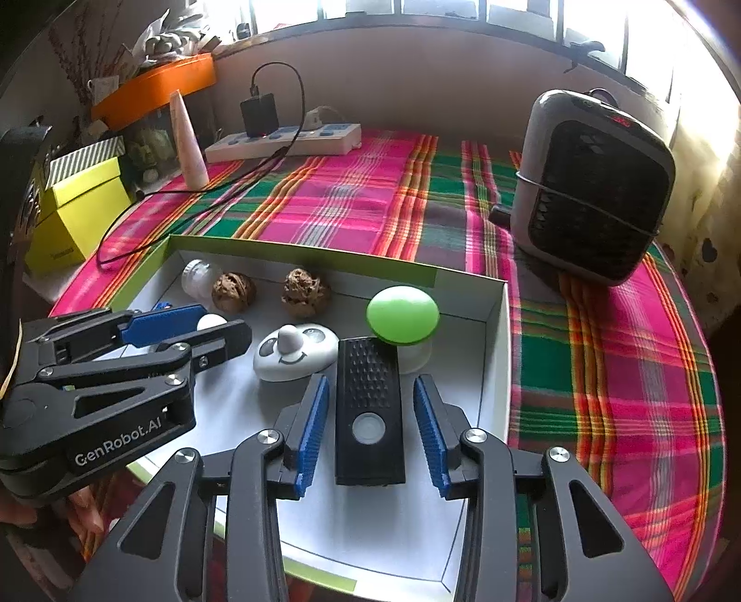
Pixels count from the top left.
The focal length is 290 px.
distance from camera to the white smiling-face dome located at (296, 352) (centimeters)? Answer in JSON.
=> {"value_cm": 12.7}
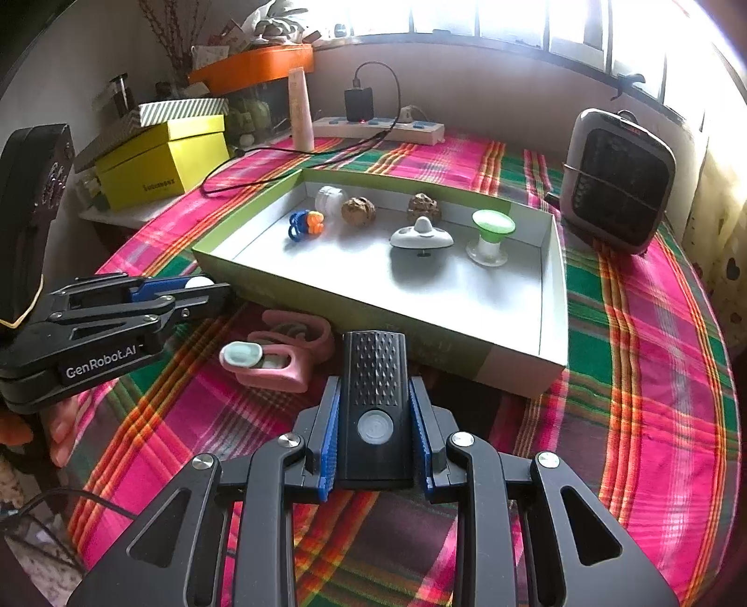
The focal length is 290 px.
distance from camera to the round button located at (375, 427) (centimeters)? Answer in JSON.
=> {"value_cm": 9.7}
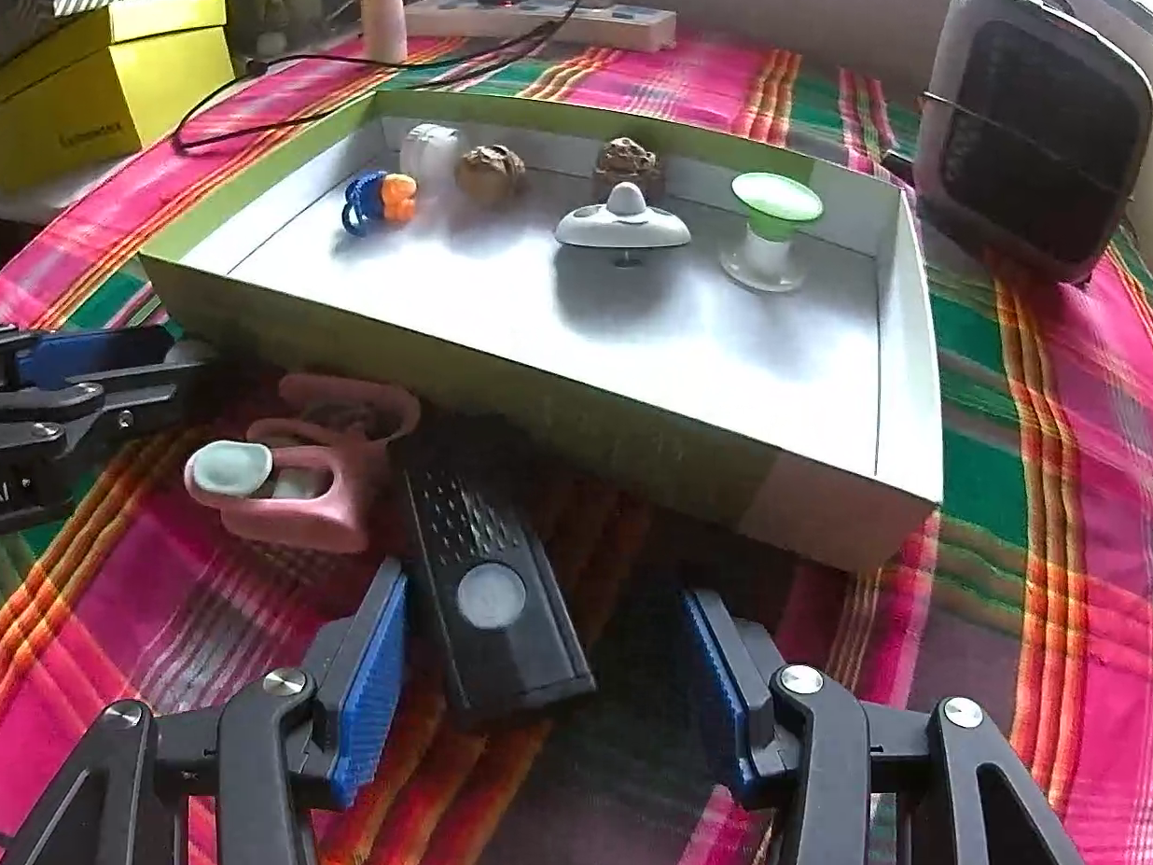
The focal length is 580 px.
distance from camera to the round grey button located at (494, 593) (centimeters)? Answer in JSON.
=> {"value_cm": 10.4}
